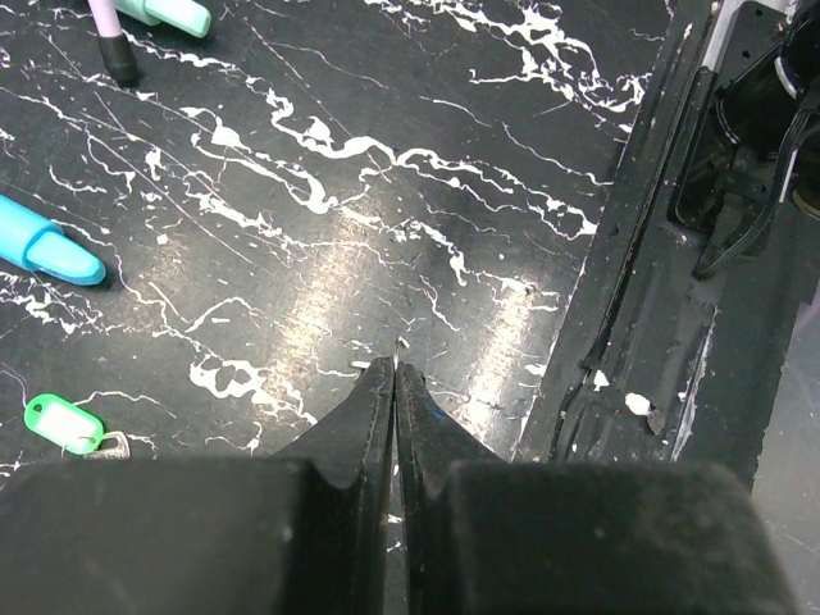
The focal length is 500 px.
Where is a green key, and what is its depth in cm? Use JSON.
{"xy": [53, 417], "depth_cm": 28.7}
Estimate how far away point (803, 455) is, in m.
0.325
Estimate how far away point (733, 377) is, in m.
0.331
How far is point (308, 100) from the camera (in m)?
0.343
